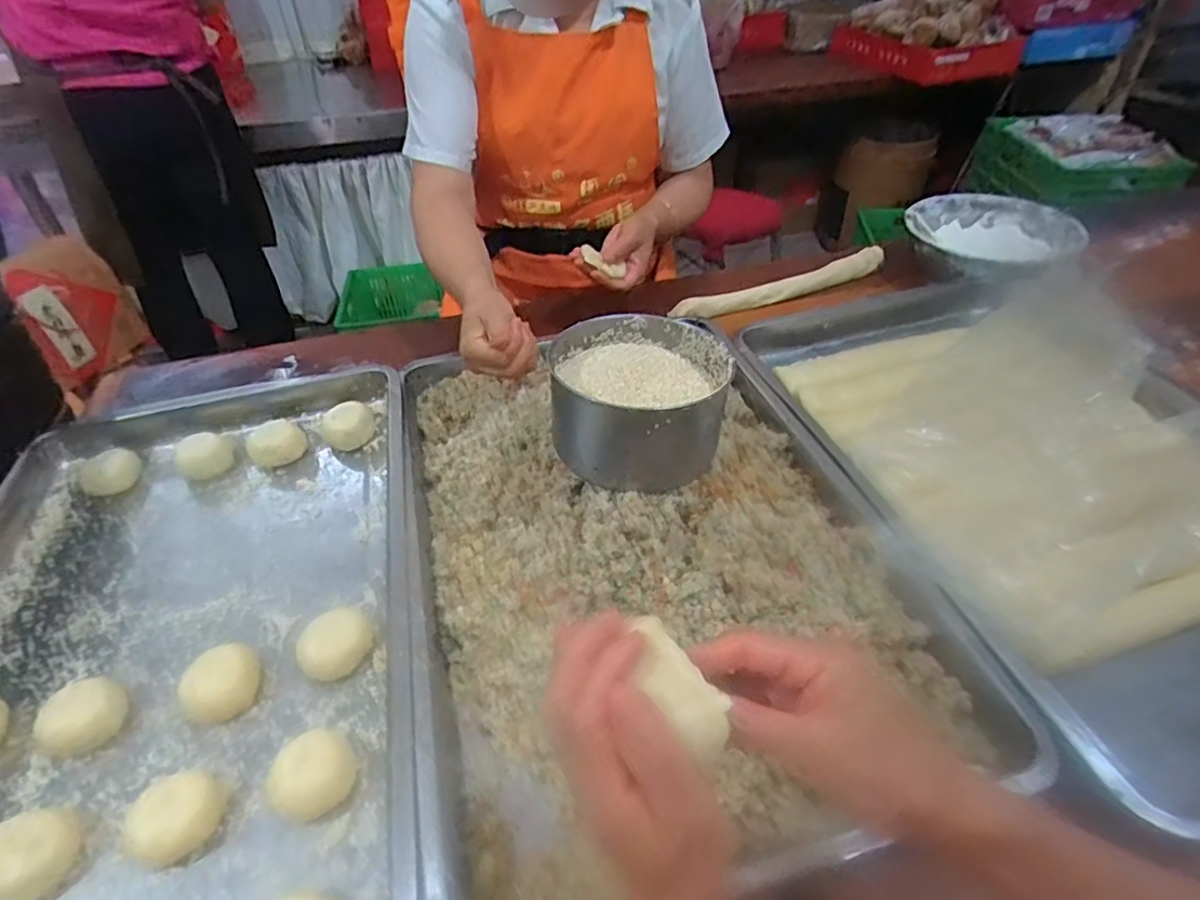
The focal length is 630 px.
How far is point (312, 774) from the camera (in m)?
0.40
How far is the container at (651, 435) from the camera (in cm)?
49.1
